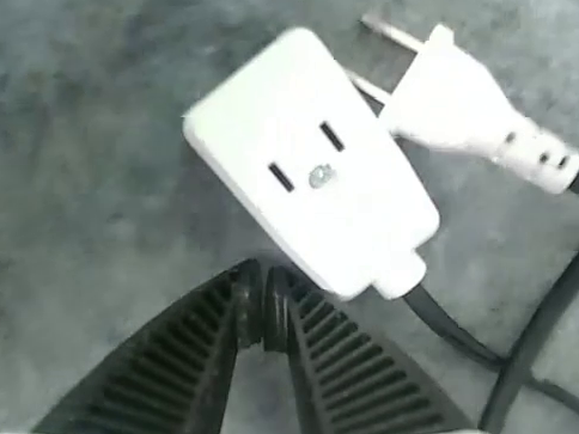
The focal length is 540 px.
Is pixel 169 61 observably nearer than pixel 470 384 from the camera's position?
Yes

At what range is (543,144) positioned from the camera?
0.106 metres

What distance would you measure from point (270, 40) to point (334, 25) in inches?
0.56

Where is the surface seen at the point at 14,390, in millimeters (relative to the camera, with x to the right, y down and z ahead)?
(-63, 40, 128)

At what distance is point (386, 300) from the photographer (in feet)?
0.424

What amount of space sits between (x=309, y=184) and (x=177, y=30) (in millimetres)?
45

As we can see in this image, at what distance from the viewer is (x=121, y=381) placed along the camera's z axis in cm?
9.0

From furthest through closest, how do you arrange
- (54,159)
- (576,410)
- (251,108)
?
(576,410), (54,159), (251,108)

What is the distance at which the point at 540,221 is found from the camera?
128 mm

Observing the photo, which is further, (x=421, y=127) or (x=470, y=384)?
(x=470, y=384)

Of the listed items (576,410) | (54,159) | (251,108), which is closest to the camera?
(251,108)

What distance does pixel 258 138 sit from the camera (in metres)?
0.097

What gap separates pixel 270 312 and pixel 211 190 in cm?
3.0

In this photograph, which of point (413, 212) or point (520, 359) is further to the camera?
point (520, 359)

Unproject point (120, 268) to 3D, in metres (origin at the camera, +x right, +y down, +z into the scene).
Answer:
(-0.038, 0.011, 0.123)

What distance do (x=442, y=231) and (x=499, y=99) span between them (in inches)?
1.37

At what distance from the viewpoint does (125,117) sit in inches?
4.58

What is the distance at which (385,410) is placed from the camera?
0.281ft

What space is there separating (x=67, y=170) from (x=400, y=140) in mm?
73

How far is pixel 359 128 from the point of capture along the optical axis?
9.9 cm

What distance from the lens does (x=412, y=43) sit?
0.381 ft

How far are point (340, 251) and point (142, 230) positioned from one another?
46 mm

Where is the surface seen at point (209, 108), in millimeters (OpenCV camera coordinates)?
(-14, -19, 96)
